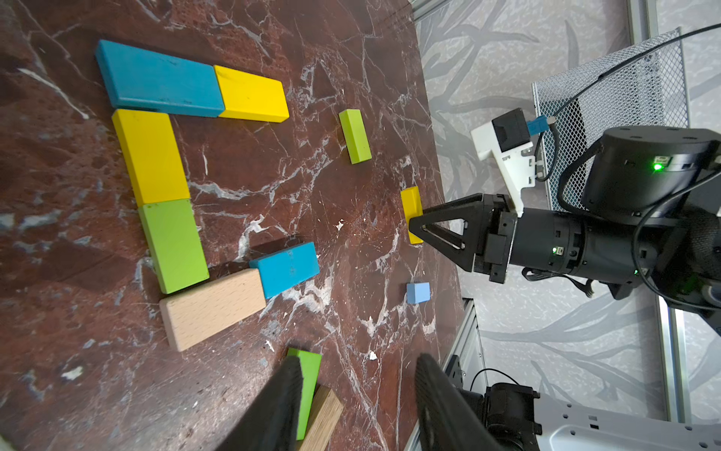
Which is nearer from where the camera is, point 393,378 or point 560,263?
point 560,263

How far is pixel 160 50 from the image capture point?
6.60 inches

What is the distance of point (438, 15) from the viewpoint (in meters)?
0.63

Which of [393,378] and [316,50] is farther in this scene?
[393,378]

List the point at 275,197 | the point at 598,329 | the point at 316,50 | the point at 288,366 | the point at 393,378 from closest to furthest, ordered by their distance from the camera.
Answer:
the point at 288,366 → the point at 275,197 → the point at 316,50 → the point at 393,378 → the point at 598,329

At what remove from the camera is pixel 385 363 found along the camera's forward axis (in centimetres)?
34.0

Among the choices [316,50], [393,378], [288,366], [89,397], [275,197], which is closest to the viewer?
[288,366]

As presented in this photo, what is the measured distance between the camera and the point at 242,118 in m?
0.21

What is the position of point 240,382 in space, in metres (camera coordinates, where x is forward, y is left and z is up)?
(0.186, 0.087, -0.109)

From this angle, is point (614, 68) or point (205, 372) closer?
point (205, 372)

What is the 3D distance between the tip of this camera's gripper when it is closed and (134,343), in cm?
13.5

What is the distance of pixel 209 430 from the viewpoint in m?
0.17

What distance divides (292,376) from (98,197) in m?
0.14

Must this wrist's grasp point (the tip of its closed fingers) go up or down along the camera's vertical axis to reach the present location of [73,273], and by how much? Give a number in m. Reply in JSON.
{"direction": "up", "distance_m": 0.027}

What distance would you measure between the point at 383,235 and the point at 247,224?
0.692ft

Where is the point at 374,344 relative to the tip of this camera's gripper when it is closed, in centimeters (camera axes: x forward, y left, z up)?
(22.8, -2.0, -9.4)

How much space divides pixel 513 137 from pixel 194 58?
0.885 feet

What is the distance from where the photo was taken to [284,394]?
75 mm

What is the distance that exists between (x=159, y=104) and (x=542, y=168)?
0.31 meters

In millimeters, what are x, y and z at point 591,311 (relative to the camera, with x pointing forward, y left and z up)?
(576, -532, -185)

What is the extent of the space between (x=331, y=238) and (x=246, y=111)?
0.14 metres

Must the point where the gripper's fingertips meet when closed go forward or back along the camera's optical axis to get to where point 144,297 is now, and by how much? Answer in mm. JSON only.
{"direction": "forward", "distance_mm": 52}

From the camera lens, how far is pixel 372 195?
0.36 metres

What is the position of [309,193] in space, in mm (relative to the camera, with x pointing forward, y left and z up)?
(262, 50, 30)

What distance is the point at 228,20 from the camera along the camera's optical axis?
0.21m

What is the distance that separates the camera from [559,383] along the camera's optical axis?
0.65 meters

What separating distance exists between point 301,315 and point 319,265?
4.9 centimetres
